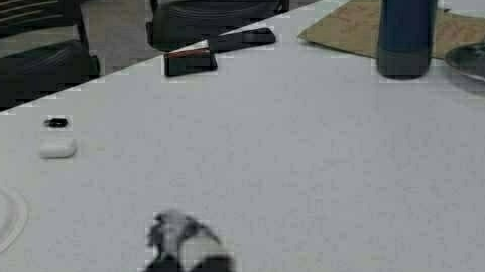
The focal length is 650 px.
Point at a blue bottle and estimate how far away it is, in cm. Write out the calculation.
Pixel: (405, 34)
Endpoints: (380, 33), (433, 37)
Size in pixels = sqrt((433 - 380)^2 + (37 - 33)^2) = 53 px
Actual size ≈ 8.2 cm
Distance = focal length * actual size / size in pixels = 650 * 8.2 / 53 = 100.6 cm
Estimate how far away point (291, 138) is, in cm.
94.3
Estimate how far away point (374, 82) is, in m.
1.057
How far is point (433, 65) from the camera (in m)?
1.081
